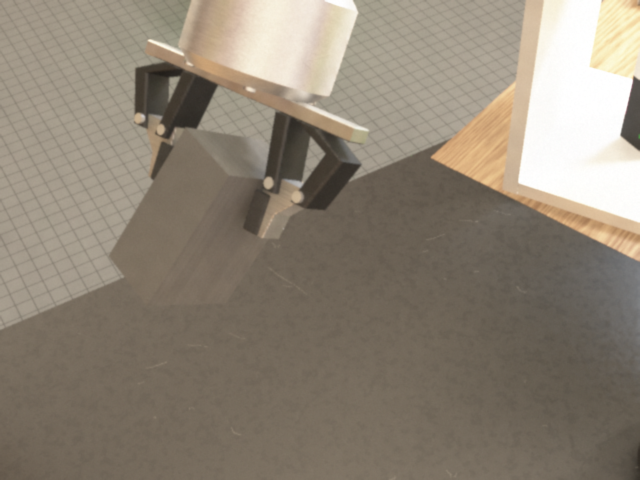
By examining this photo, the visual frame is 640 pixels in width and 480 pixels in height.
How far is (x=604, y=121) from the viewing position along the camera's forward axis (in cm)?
96.2

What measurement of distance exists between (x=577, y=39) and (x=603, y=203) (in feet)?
0.510

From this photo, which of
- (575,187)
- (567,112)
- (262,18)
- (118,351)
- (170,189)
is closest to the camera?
(262,18)

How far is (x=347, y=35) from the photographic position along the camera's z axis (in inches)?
15.74

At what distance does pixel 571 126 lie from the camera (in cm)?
95.9

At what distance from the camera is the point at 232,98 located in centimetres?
213.8

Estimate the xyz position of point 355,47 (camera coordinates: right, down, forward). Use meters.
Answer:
(0.077, -0.420, 2.246)

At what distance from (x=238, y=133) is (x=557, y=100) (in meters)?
1.186

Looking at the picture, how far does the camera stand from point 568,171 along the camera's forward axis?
916 mm

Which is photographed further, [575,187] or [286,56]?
[575,187]

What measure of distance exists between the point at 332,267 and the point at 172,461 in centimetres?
21.9

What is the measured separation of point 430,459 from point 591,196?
296 millimetres

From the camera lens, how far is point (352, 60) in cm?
221.4

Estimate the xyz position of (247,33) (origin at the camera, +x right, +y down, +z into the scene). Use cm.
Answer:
(-2.7, -7.6, 37.7)

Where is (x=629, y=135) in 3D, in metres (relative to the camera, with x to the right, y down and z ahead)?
(0.281, -0.095, 0.933)

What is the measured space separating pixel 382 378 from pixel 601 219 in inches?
9.98

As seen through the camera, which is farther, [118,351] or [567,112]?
[567,112]

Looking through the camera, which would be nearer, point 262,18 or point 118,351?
point 262,18

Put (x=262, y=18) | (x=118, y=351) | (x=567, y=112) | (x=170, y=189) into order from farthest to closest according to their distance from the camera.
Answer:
(x=567, y=112), (x=118, y=351), (x=170, y=189), (x=262, y=18)

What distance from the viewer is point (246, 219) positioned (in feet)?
1.320

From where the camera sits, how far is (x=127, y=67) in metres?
2.225

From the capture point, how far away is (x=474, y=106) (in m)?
2.091

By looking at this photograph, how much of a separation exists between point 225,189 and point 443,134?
5.505 feet
